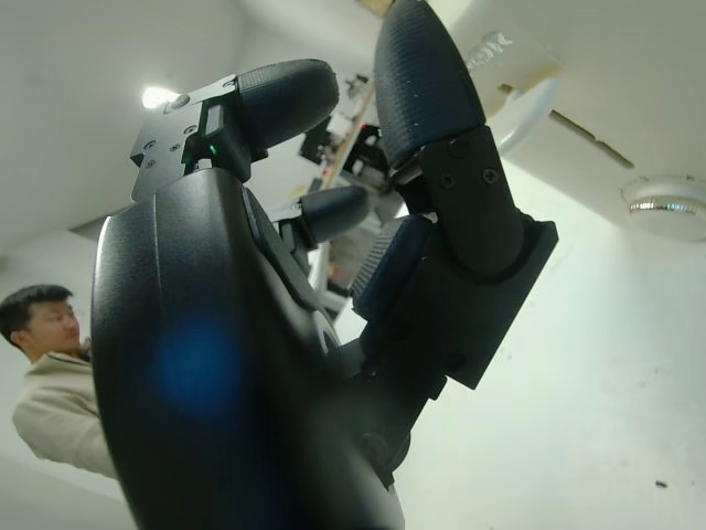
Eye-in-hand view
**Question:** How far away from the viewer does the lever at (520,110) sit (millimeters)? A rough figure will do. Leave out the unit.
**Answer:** 121

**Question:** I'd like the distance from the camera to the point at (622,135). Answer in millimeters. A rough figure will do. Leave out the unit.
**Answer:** 128

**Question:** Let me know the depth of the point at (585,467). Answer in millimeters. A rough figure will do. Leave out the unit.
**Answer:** 180

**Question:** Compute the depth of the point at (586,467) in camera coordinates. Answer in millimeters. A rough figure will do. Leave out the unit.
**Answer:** 180

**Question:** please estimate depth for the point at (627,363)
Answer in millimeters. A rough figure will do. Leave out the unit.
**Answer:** 182

